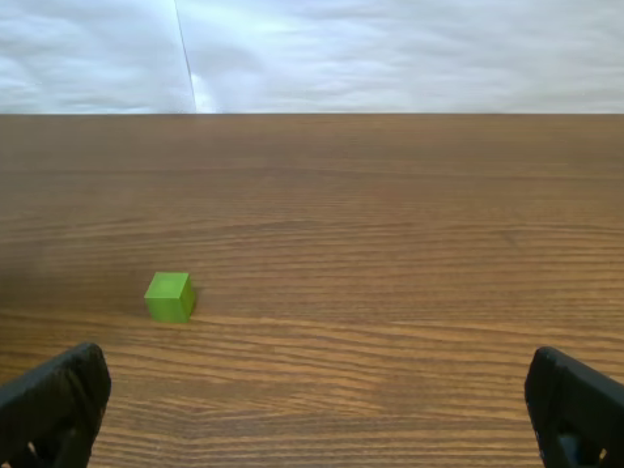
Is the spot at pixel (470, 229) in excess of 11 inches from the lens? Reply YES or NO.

YES.

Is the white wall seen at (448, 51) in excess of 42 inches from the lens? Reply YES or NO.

NO.

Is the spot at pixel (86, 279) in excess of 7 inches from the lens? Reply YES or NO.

YES.

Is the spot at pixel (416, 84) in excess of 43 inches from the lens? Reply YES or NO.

NO.

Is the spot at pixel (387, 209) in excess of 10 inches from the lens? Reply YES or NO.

YES.

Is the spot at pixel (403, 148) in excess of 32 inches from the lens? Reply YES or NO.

NO.

